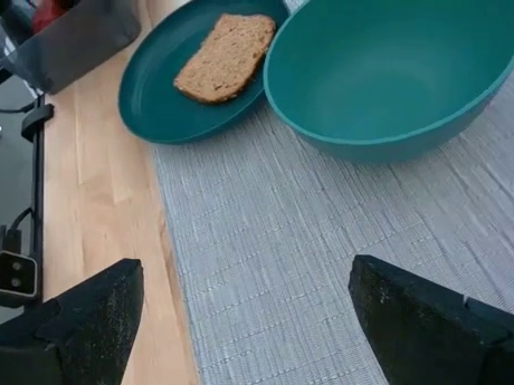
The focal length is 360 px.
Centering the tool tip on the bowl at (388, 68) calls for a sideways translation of 12 centimetres to the right.
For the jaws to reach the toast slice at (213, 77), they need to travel 1 centimetre to the left, 5 centimetres up and 29 centimetres forward.
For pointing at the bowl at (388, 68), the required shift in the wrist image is up.
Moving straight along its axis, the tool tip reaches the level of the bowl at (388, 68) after 21 centimetres.
